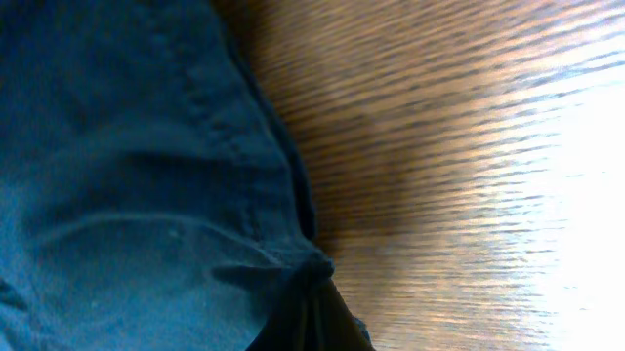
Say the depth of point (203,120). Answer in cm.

8.1cm

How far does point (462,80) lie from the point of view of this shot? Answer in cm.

6.1cm

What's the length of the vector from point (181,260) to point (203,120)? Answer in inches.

1.9in

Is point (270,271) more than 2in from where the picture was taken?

yes

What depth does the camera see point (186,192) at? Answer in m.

0.091m

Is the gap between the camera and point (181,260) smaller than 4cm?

no

